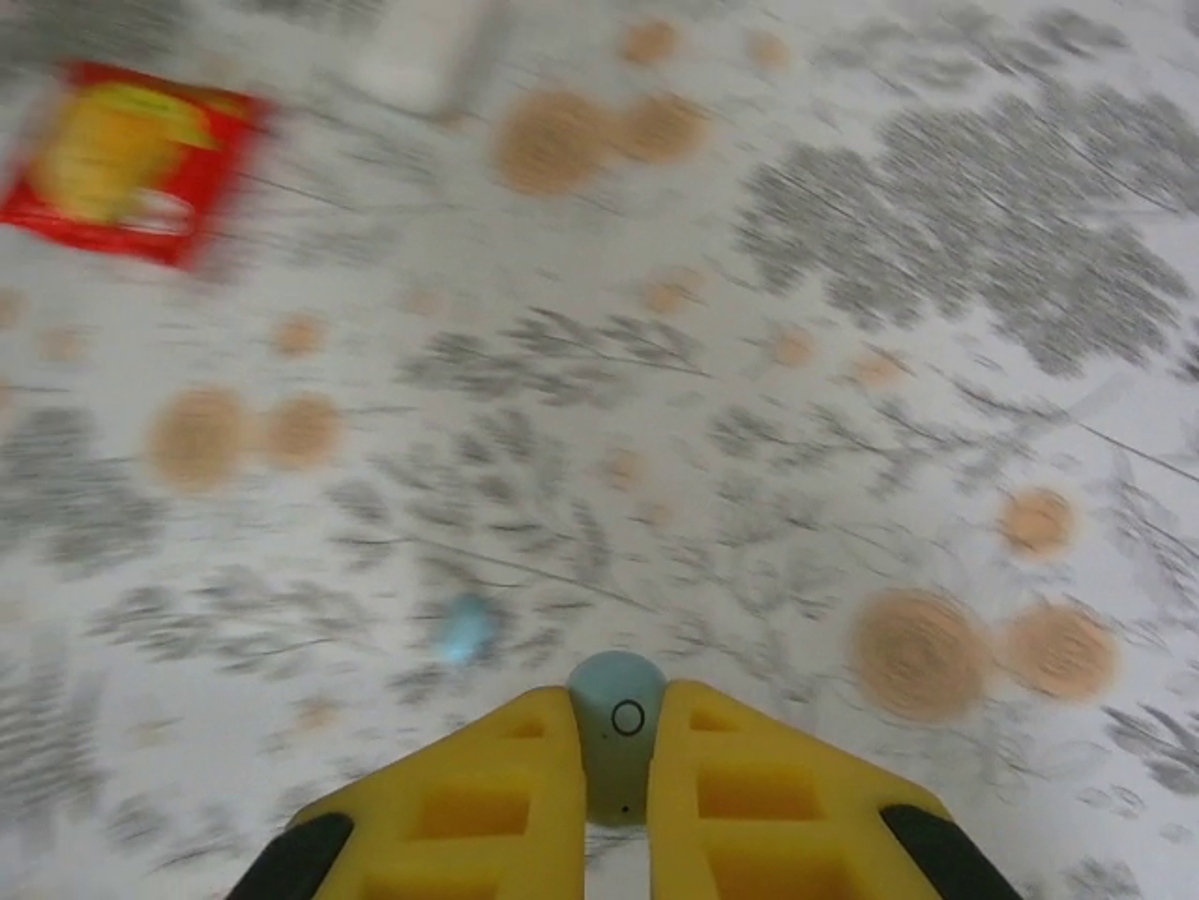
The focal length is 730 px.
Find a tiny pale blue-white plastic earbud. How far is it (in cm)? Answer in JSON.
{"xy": [469, 627], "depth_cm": 23.8}
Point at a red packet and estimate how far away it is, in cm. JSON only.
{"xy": [132, 164], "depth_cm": 28.5}
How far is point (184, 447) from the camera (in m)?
0.27
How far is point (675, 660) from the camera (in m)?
0.23
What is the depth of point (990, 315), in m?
0.24
